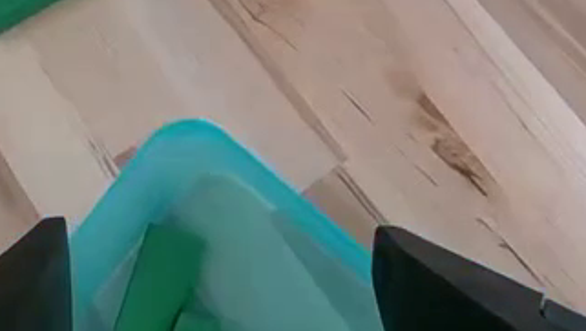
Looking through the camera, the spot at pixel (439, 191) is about 0.27 metres away.
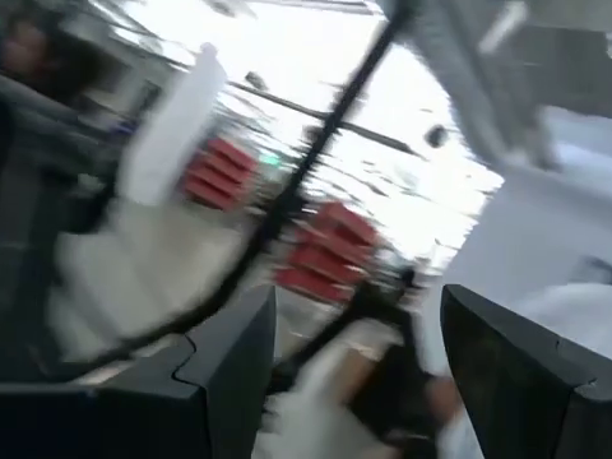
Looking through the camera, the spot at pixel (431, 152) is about 4.49 metres away.
